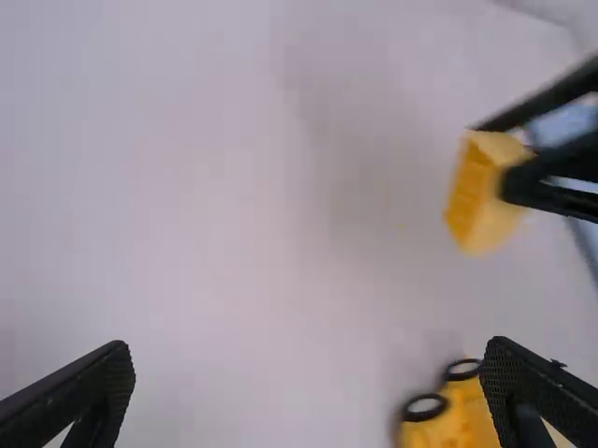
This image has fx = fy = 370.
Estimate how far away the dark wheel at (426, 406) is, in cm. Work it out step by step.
Real size ≈ 2.8 cm
Endpoints: (401, 413), (447, 401)
Apparent size = sqrt((447 - 401)^2 + (413 - 401)^2) = 48 px
Distance = focal length * real size / apparent size = 370 * 2.8 / 48 = 21.6 cm
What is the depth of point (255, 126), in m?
0.227
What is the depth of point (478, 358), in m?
0.279
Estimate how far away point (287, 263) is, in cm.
21.0
